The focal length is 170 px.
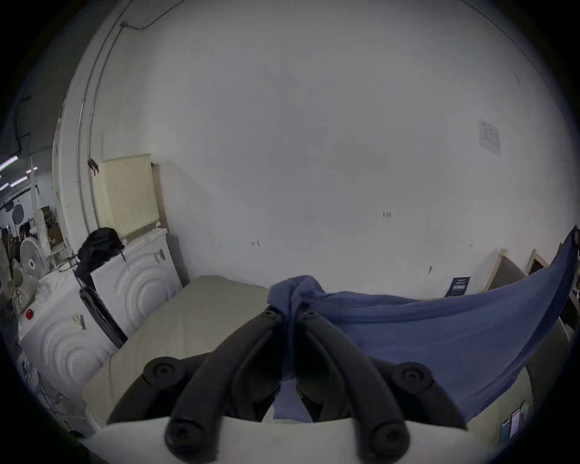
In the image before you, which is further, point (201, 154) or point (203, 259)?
point (203, 259)

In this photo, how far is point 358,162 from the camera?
2.115ft

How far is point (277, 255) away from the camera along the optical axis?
0.889 metres

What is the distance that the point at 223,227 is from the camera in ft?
2.977

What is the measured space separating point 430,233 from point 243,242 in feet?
3.199

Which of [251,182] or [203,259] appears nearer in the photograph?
[251,182]

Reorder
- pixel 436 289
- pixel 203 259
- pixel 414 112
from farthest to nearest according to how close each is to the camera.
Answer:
pixel 203 259, pixel 436 289, pixel 414 112

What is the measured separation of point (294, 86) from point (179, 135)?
2.291ft

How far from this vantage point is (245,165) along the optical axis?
0.754m

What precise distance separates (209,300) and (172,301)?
9.17 inches

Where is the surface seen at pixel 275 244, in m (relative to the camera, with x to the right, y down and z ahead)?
(-0.074, 0.062, 0.868)

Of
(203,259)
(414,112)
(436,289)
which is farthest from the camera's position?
(203,259)

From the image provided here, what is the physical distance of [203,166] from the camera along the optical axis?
80.4 centimetres

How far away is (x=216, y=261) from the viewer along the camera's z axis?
1010 mm

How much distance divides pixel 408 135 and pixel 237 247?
1.022 m

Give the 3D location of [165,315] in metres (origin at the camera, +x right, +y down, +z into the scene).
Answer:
(-0.650, 0.429, 0.664)

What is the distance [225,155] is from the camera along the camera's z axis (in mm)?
755

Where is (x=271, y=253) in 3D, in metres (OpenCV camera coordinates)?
(-0.102, 0.108, 0.892)

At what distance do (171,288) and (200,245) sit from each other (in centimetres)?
37.5

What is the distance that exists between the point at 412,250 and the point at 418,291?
0.960 ft

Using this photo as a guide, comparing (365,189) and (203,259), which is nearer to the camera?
(365,189)

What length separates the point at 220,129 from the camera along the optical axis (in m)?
0.707

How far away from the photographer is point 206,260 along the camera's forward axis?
3.377ft
